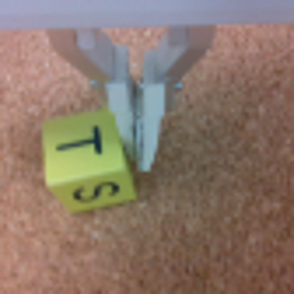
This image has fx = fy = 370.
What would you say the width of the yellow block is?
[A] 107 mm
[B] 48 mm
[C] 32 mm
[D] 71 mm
C
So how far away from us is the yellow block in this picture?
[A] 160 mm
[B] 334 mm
A
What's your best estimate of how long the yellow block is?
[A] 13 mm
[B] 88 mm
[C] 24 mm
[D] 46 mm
D
